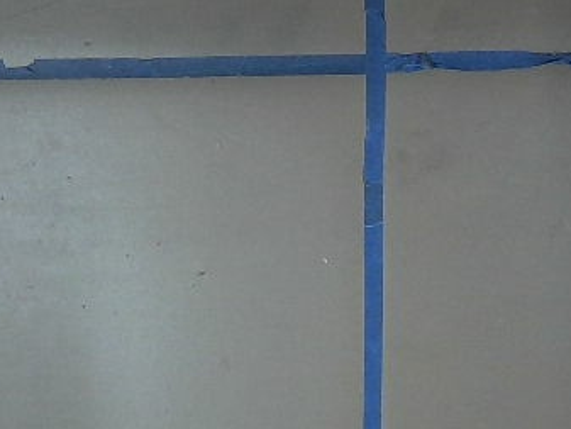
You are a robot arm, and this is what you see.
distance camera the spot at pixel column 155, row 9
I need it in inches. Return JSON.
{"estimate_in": 16}
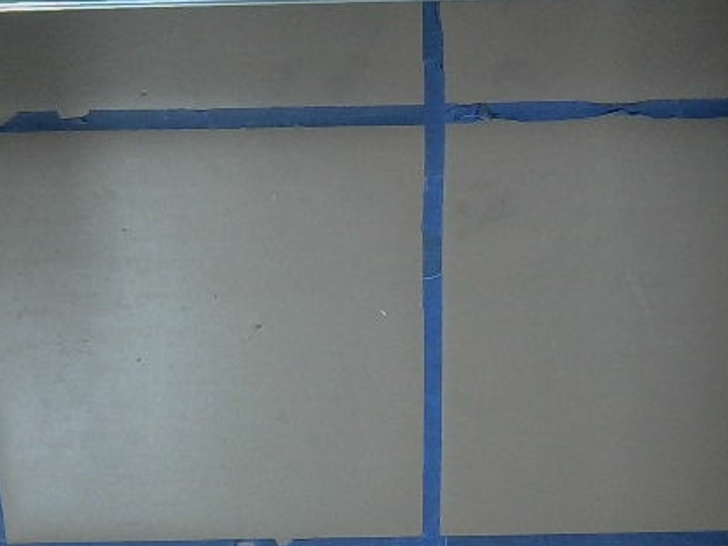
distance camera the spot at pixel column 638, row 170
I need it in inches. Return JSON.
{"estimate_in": 16}
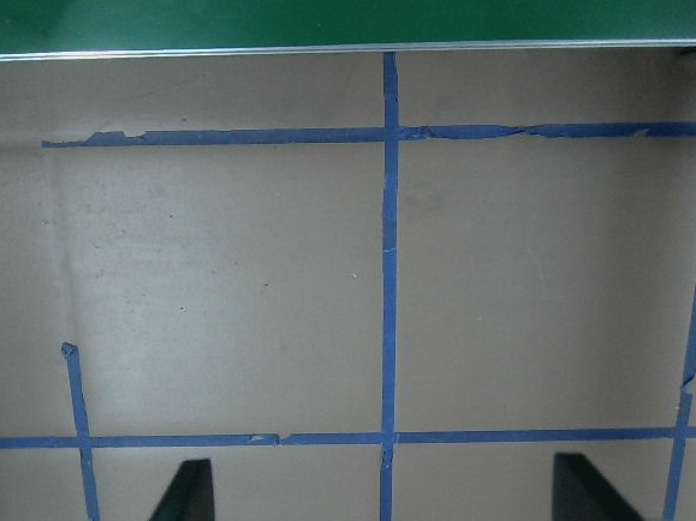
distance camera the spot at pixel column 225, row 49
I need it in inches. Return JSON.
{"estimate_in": 13}
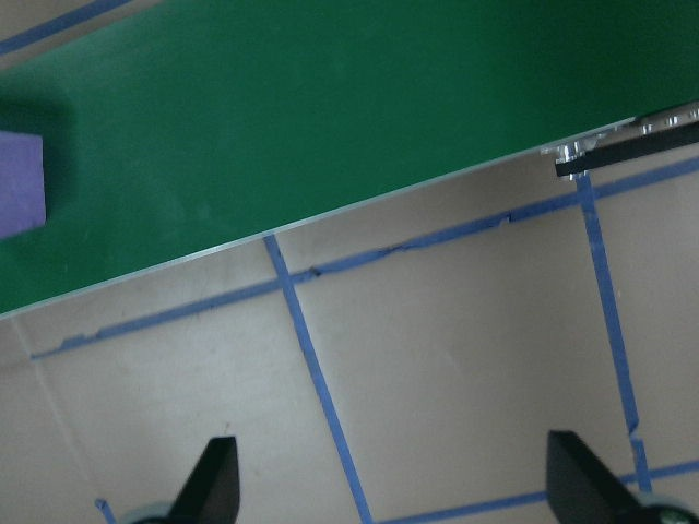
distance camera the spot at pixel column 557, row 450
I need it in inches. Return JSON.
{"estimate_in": 5}
